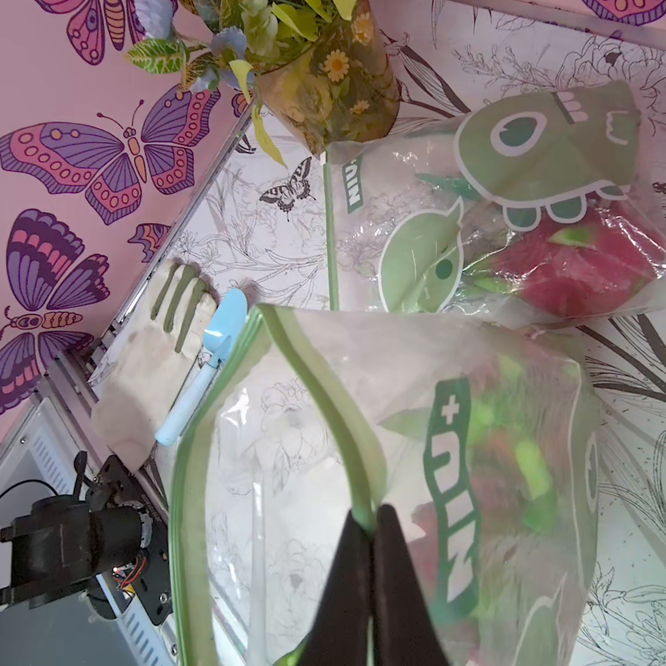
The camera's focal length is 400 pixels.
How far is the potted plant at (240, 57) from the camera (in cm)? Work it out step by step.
Real size ≈ 25.5 cm
Opposite edges: (130, 57), (386, 57)
Size in the image = 386 − 130 = 256 px
Depth = focal length × real size / size in the image = 400 × 25.5 / 256 = 39.8 cm
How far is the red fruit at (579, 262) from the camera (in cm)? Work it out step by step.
Real size ≈ 8.9 cm
Opposite edges: (542, 216), (617, 309)
Size in the image = √((617 − 542)² + (309 − 216)²) = 119 px
Depth = focal length × real size / size in the image = 400 × 8.9 / 119 = 29.9 cm
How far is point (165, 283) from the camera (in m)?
0.580
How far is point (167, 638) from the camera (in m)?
0.453
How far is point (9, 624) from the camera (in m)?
0.548
